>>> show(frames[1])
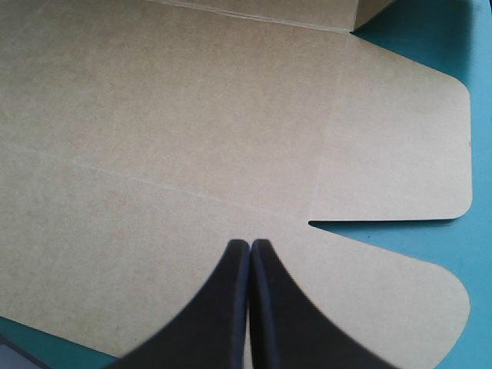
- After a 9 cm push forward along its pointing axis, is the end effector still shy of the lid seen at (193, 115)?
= yes
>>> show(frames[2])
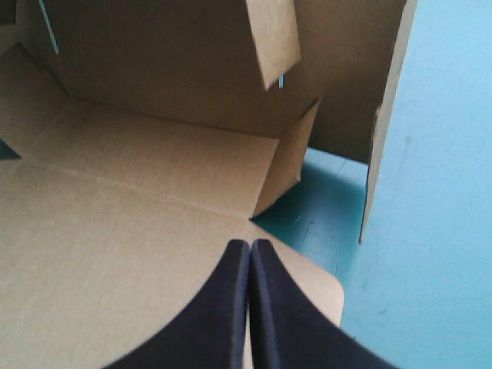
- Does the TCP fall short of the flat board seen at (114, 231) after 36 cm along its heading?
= no
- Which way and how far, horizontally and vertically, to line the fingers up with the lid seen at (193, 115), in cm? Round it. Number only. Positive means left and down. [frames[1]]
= [+4, -1]
